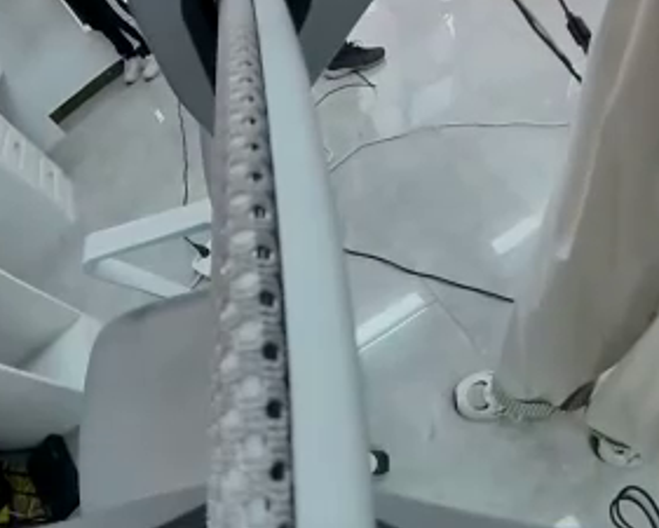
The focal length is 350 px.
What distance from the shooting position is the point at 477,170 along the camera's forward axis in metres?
1.094

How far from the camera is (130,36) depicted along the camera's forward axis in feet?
6.300

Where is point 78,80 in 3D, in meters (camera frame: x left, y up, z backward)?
(1.596, 1.271, -1.878)

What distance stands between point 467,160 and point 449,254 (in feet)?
1.157

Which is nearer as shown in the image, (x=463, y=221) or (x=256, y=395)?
(x=256, y=395)

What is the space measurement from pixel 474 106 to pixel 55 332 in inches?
65.81

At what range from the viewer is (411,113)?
4.134 ft

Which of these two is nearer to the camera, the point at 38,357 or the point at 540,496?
the point at 540,496

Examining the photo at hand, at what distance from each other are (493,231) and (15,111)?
245.2 cm

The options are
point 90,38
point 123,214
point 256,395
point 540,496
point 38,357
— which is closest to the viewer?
point 256,395

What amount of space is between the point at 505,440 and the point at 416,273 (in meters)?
0.468

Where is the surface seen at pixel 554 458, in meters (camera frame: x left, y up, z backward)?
(-0.518, -0.414, -0.676)

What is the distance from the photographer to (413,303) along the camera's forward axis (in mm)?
924

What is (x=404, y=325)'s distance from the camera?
0.899 meters

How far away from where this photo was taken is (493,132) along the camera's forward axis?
1.156m

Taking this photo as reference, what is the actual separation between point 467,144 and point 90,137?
1914 mm

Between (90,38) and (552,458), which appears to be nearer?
(552,458)

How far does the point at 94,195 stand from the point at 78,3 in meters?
1.547

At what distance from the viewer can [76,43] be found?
174.7cm

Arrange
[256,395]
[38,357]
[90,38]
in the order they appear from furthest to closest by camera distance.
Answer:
1. [90,38]
2. [38,357]
3. [256,395]

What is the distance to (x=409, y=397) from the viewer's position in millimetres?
807

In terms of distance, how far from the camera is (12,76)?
153.4 centimetres

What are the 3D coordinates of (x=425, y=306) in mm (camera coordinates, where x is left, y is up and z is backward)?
(-249, -106, -913)
